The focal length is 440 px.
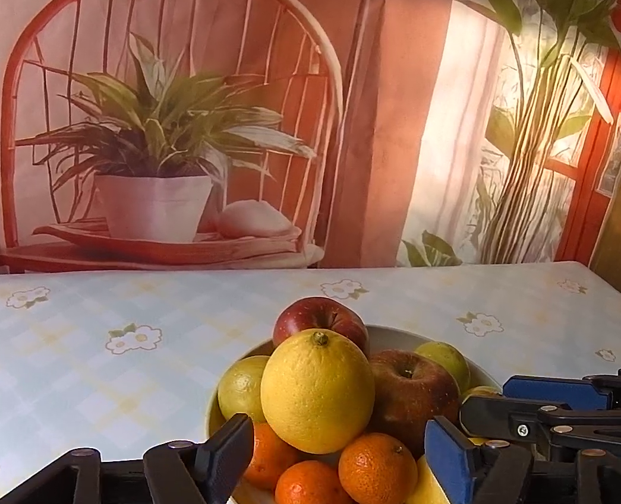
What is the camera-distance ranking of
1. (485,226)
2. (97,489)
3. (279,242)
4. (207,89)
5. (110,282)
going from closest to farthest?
1. (97,489)
2. (110,282)
3. (207,89)
4. (279,242)
5. (485,226)

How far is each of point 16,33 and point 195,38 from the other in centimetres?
21.0

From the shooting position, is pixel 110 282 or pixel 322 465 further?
pixel 110 282

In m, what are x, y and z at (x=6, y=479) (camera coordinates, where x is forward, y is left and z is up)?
(0.191, 0.184, -0.124)

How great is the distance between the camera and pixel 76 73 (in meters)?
0.41

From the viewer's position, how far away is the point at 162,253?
526mm

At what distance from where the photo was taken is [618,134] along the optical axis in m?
0.58

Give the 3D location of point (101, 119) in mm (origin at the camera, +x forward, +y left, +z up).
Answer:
(445, 232, 155)

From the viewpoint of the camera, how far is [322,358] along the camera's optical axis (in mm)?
188

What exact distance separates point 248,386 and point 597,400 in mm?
183

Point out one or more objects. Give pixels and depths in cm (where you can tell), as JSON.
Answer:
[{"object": "large yellow citrus", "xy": [317, 392], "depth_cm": 18.5}, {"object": "white bowl", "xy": [406, 342]}, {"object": "table", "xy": [19, 368], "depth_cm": 27.6}]

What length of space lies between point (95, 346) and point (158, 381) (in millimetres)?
67

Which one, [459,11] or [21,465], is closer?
[21,465]

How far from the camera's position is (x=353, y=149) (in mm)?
529

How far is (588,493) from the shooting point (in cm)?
6.3

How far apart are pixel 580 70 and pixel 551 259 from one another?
313 millimetres

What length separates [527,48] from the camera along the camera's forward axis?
50.4 centimetres

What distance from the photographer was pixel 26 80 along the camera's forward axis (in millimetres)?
399
